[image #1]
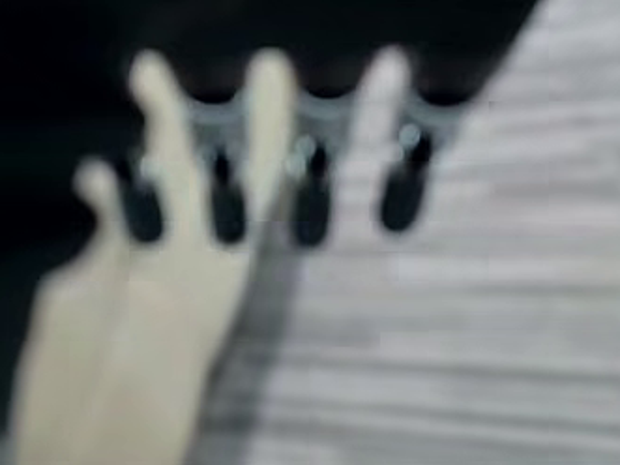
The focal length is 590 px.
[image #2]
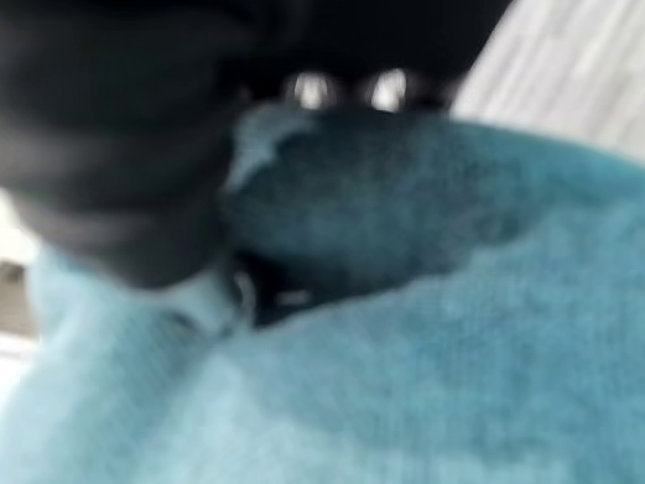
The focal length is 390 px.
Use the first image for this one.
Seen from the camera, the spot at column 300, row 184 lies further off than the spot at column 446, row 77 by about 4.6 cm.
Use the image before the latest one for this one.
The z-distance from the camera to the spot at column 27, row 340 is 7.9 cm.
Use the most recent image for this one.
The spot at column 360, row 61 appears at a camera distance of 8.1 cm.
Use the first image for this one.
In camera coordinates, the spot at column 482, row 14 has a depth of 8.6 cm.
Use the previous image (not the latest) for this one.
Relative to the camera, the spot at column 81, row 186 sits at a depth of 7.2 cm.
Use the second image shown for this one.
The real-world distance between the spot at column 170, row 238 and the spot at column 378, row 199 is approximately 4.0 cm.
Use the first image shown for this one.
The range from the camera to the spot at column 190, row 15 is 7.3 cm.
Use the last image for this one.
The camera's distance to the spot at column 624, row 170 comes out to 7.0 cm.
